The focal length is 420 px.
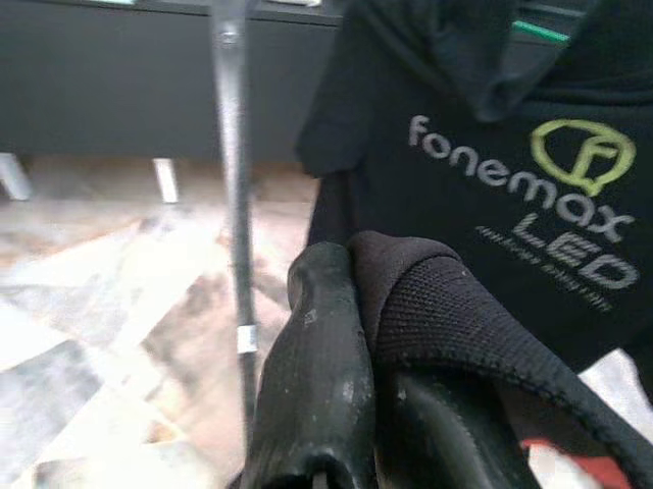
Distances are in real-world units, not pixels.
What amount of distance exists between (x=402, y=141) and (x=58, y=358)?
2.750 feet

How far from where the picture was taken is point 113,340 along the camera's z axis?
87.5 centimetres

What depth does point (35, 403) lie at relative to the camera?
30.47 inches

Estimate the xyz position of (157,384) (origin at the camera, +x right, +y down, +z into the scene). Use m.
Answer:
(-0.347, 0.284, 0.820)

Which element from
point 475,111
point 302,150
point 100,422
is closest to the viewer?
point 475,111

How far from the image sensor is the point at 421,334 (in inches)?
2.39

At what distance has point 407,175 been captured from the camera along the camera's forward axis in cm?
40.8

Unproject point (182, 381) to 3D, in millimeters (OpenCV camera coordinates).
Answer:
(-301, 281, 830)

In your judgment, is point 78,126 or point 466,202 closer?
point 466,202

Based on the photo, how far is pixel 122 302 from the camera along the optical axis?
3.090 feet

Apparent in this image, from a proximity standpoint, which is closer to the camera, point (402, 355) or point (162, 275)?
point (402, 355)

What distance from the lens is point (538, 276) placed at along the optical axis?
0.37 metres

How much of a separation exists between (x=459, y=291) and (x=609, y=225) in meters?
0.30

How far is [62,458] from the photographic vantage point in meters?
0.71

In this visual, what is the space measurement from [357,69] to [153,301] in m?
0.78

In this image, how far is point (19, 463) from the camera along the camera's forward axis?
70.5 centimetres

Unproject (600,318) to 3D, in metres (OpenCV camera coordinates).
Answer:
(0.227, 0.065, 0.350)

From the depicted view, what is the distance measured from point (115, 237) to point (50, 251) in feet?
0.50

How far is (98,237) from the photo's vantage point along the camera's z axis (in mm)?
1070

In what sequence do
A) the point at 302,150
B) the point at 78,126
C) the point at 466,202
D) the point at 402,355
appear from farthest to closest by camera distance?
the point at 78,126, the point at 302,150, the point at 466,202, the point at 402,355

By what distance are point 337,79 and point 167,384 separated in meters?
0.70

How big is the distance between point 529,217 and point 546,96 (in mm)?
105

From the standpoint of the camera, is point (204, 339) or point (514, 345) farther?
point (204, 339)
